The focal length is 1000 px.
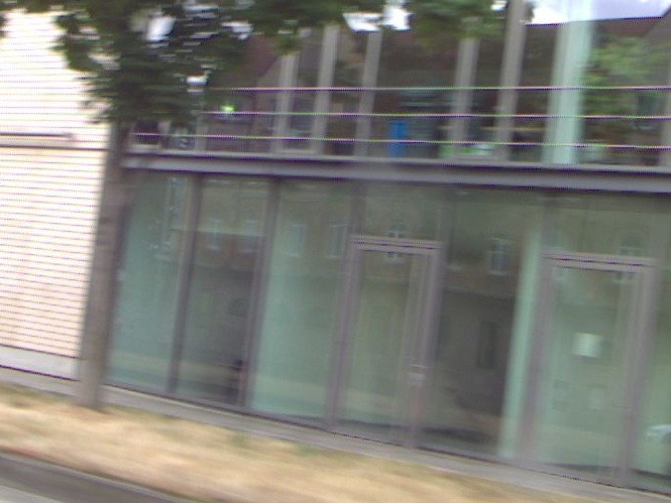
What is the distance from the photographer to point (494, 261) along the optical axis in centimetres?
2053

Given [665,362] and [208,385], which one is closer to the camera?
[665,362]

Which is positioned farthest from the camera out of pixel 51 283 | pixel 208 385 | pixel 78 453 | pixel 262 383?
pixel 208 385

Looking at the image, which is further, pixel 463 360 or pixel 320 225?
pixel 463 360

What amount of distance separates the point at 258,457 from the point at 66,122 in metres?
10.6

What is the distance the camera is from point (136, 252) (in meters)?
18.3

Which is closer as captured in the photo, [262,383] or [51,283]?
[262,383]

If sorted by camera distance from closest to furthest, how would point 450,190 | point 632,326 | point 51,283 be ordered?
point 632,326
point 450,190
point 51,283

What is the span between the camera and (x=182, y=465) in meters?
6.91

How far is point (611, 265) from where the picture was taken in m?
14.4

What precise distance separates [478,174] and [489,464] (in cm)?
406

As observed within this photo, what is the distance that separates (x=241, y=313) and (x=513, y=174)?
722 centimetres

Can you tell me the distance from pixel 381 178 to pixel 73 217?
19.3 feet

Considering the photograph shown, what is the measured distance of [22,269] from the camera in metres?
18.1

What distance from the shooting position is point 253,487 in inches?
253

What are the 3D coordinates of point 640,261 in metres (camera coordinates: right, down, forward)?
(4.10, 0.15, 14.29)

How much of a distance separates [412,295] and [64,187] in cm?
672

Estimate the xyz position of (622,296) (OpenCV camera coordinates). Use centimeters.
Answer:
(451, 72, 1664)

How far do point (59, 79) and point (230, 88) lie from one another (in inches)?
337

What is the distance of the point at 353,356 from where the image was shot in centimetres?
1830

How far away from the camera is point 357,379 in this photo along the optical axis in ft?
60.1

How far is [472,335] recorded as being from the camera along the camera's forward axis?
20.2 m

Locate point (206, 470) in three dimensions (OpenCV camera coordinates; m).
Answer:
(-0.91, 1.48, 6.87)
